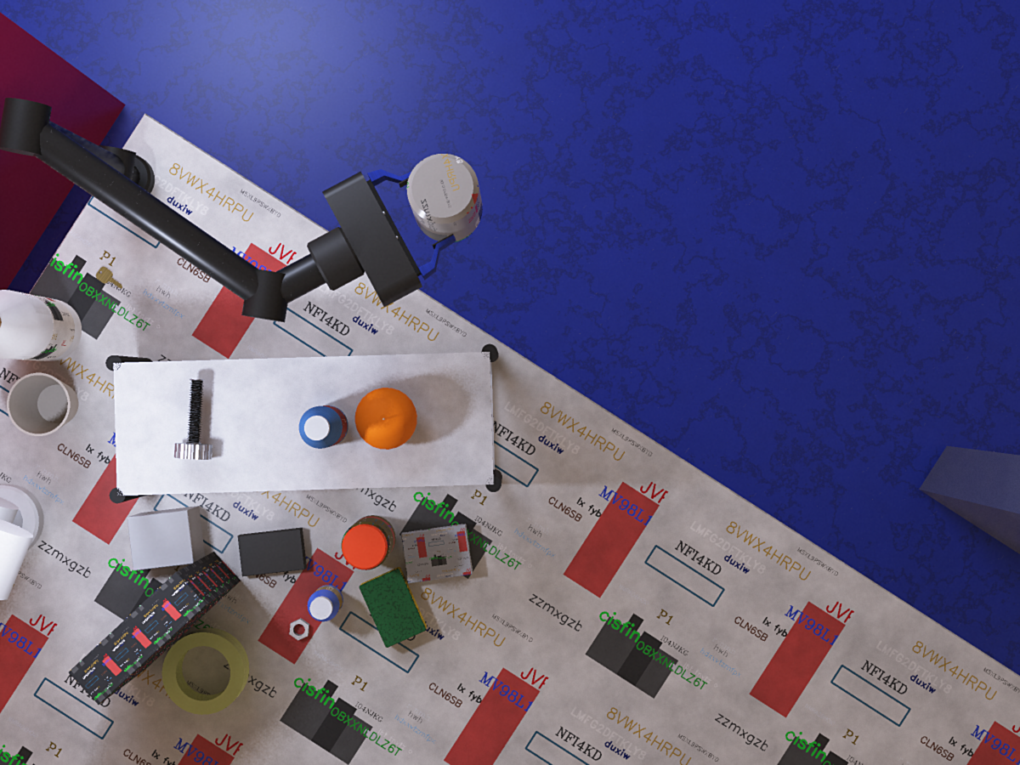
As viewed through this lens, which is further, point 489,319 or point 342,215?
point 489,319

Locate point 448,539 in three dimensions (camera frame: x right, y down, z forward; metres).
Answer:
(-0.086, 0.219, 2.495)

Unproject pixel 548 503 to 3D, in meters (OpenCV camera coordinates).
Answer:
(0.055, 0.171, 2.522)

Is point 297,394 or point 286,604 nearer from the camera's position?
point 297,394

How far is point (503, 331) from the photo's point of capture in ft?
11.093

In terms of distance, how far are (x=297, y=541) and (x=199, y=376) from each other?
1.019 ft

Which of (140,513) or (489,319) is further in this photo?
(489,319)

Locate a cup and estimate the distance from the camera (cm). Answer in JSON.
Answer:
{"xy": [41, 404], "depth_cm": 251.9}

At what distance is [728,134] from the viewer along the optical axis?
3.382 m

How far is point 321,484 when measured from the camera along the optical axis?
231.5 centimetres

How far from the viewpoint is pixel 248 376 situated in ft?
7.596

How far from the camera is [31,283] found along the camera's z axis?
3382mm

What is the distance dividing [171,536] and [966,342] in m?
1.654

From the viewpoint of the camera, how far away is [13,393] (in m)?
2.429

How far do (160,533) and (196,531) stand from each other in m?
0.065

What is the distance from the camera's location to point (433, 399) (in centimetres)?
231.5

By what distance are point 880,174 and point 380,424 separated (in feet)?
4.912

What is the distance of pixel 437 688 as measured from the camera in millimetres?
2521
